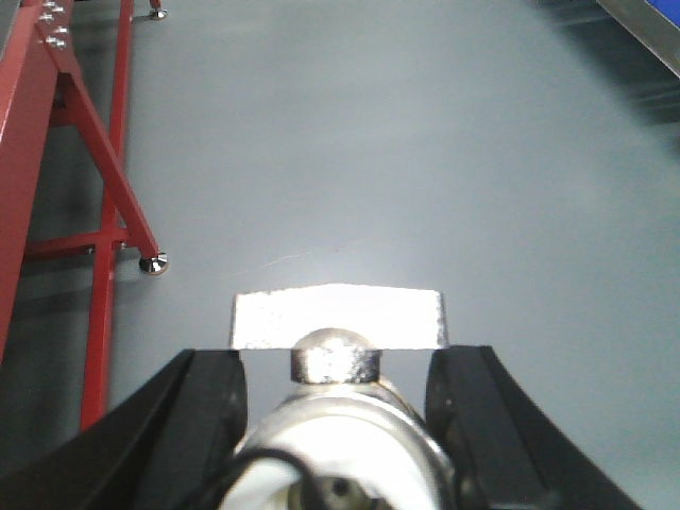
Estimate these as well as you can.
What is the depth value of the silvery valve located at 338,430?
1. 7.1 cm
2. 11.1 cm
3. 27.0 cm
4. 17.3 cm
2.
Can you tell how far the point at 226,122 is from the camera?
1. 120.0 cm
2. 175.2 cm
2.
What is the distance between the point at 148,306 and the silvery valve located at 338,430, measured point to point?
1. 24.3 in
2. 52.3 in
2.
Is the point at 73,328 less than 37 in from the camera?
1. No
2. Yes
1.
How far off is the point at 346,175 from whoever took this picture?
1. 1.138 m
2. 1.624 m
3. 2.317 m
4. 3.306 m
2.
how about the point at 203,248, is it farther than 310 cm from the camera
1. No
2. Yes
1.
